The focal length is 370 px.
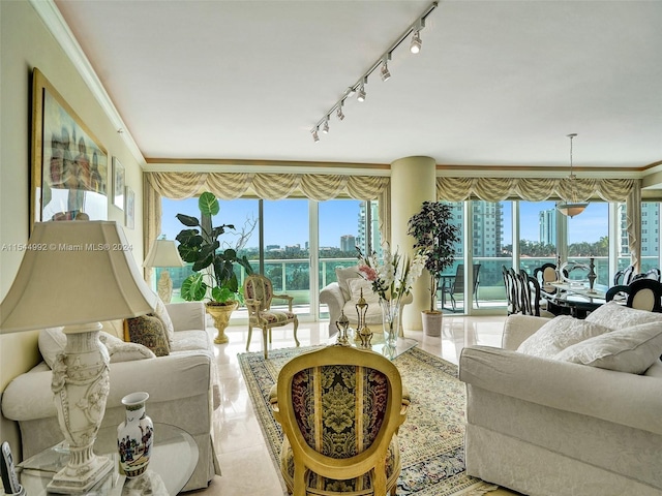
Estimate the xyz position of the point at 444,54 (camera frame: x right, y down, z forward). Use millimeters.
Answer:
(789, -1351, 2545)

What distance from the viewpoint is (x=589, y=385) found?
156cm

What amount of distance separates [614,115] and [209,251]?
5046 millimetres

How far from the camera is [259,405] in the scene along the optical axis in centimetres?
299

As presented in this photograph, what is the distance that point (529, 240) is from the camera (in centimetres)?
680

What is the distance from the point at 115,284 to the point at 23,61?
1430mm

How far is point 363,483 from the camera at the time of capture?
136cm

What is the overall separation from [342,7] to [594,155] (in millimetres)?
5280

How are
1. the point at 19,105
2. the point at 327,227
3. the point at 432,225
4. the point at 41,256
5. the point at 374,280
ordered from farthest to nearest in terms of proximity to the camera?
the point at 327,227 → the point at 432,225 → the point at 374,280 → the point at 19,105 → the point at 41,256

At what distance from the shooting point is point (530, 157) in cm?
566

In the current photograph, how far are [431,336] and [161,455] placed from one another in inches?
170

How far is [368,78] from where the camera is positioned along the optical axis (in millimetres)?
2951

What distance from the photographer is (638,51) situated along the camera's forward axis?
254cm

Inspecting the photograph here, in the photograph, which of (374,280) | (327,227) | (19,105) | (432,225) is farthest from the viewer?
(327,227)

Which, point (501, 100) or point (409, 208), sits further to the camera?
point (409, 208)

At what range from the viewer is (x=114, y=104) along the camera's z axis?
3.30 meters

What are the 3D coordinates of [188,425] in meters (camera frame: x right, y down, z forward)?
(-0.71, 0.89, 1.83)

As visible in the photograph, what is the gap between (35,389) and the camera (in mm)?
1574

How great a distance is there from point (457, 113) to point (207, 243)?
3.73m

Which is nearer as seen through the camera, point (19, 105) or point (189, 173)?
point (19, 105)

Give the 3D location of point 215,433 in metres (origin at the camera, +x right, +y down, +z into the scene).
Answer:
(-0.81, 1.30, 2.56)

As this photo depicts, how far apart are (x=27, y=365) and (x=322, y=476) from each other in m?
1.52

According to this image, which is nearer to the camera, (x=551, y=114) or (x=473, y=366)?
(x=473, y=366)
